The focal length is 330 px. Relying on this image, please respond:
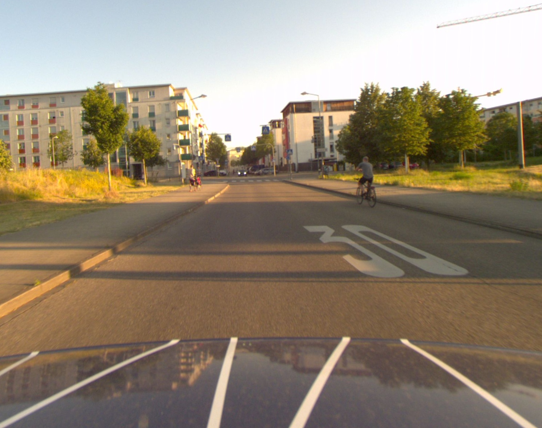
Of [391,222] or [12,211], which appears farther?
[12,211]

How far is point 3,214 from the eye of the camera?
11.5 metres

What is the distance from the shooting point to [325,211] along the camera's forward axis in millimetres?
11937

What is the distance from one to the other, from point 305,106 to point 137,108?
114 feet

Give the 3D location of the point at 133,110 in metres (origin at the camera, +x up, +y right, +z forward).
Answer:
(20.13, -26.87, 60.08)

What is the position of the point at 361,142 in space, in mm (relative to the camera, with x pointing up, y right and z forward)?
(8360, 10250, 39000)

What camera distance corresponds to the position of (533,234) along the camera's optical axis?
24.6 feet

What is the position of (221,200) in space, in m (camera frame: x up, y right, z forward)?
(0.74, -2.64, 16.90)

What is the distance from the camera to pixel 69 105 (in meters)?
59.5

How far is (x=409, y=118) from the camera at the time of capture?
30.0 metres

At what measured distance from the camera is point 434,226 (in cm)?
896

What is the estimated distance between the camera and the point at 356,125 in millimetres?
39795

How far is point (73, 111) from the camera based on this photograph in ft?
194

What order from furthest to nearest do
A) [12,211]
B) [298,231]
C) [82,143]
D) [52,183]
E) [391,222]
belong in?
[82,143], [52,183], [12,211], [391,222], [298,231]

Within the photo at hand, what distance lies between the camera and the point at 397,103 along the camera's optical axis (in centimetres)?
3082

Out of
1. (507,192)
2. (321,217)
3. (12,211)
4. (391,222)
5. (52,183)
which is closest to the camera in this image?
(391,222)

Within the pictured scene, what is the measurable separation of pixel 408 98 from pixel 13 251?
102 ft

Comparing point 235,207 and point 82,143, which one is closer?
point 235,207

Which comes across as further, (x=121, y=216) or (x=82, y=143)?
(x=82, y=143)

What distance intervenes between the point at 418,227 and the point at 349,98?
67797mm

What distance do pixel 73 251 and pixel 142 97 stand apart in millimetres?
62585

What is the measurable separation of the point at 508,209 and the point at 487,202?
1531 mm

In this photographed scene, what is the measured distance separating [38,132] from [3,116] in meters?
7.64
